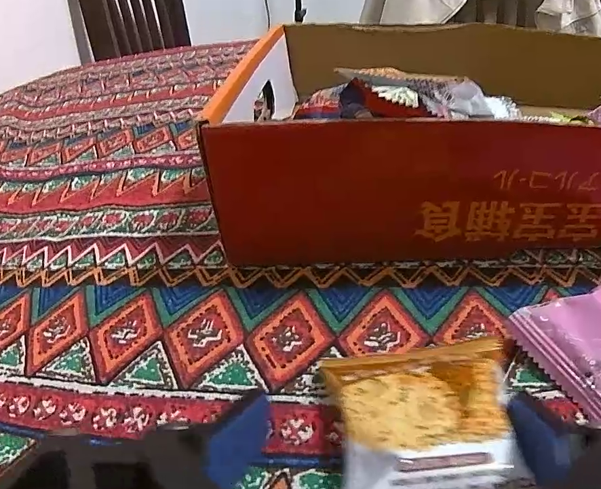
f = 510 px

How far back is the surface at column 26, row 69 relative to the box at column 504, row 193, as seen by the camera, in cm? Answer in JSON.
{"answer_cm": 47.1}
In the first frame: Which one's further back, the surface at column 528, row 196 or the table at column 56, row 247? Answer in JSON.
{"answer": "table at column 56, row 247"}
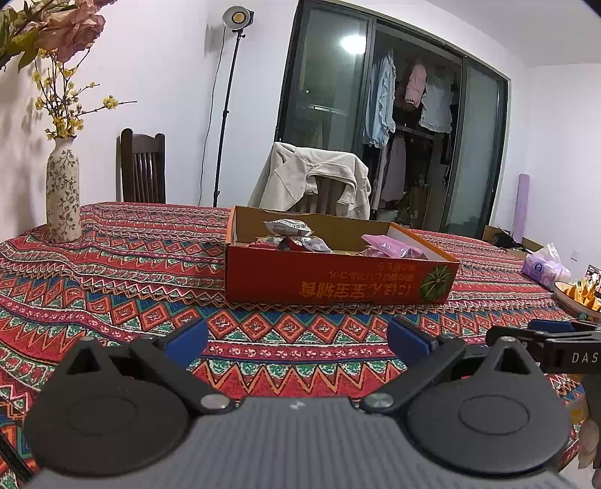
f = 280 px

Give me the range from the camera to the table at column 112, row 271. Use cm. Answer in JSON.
{"answer_cm": 33.2}
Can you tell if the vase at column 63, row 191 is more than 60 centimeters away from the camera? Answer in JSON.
{"answer": false}
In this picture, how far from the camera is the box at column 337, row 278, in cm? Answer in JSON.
{"answer_cm": 33.3}
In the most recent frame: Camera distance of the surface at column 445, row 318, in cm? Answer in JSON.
{"answer_cm": 34.8}
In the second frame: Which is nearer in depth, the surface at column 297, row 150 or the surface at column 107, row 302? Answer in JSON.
{"answer": "surface at column 107, row 302"}
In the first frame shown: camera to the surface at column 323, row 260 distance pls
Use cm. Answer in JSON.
{"answer_cm": 22.9}
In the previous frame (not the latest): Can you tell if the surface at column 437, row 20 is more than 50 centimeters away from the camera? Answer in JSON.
{"answer": true}
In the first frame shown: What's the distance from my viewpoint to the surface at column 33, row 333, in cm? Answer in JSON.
{"answer_cm": 21.2}
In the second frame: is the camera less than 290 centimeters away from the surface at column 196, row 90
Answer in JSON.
{"answer": true}
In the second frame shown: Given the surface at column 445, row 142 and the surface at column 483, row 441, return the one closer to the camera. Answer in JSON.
{"answer": "surface at column 483, row 441"}
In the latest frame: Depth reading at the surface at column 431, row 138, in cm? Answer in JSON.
{"answer_cm": 346.9}
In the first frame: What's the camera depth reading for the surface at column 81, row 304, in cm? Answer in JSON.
{"answer_cm": 22.6}
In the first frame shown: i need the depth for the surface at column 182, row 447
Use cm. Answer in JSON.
{"answer_cm": 9.1}
